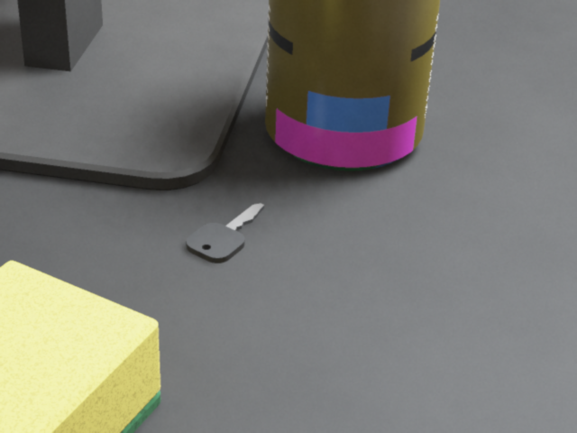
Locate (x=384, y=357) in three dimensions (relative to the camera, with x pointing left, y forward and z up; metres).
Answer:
(-0.037, 0.438, -0.054)

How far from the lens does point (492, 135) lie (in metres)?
0.573

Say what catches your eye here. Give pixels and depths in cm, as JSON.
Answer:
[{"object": "key", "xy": [222, 237], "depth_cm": 49.1}]

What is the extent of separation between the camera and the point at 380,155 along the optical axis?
0.533m

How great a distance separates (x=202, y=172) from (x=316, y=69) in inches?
2.81

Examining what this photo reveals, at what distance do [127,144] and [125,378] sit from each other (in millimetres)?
178

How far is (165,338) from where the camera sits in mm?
442

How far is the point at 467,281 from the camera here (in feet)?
1.567

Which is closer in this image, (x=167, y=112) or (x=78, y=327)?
(x=78, y=327)

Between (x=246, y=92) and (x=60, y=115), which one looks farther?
(x=246, y=92)

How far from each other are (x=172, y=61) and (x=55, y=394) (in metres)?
0.279

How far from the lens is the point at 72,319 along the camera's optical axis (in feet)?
1.277

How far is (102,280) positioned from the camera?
46.9 cm

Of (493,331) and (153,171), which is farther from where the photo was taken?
(153,171)

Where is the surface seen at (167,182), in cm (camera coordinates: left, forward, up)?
(5.5, 51.8, 1.5)

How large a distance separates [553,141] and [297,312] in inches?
7.39

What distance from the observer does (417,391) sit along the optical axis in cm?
42.4

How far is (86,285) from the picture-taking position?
466 mm
